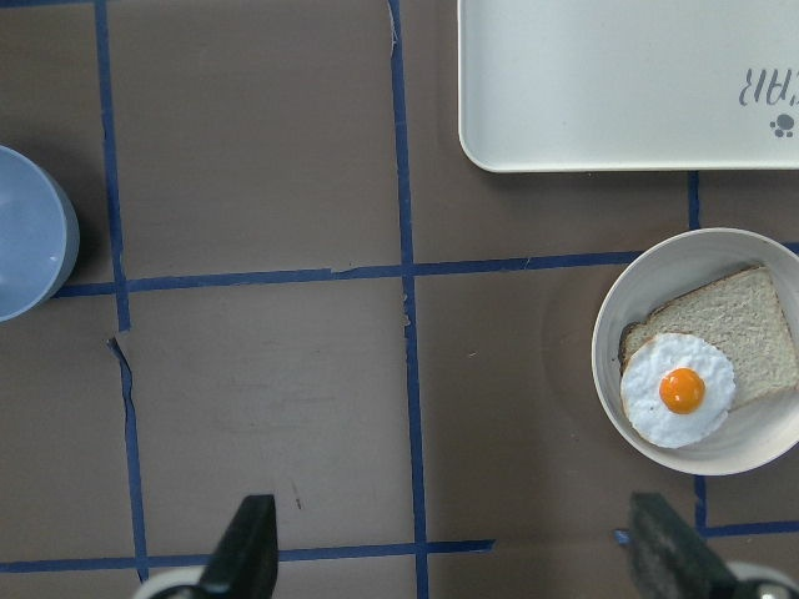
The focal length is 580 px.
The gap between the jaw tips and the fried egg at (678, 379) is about 36.0 centimeters.
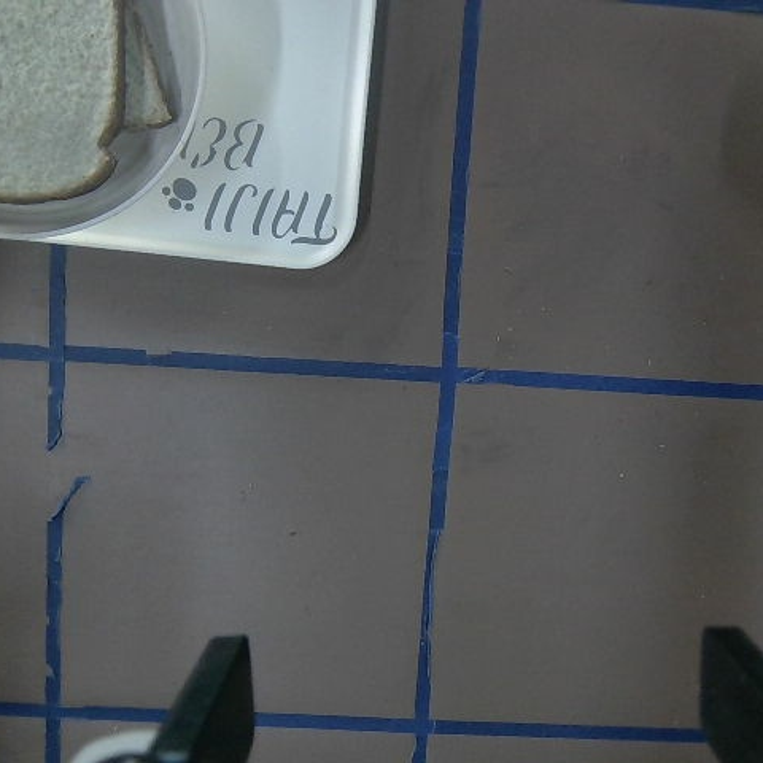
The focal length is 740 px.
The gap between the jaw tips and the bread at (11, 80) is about 36.3 centimeters.
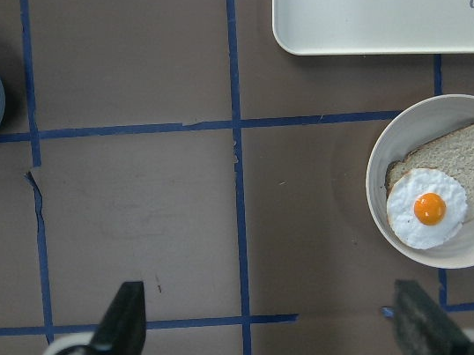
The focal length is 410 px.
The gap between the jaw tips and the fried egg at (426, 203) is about 36.0 centimeters.
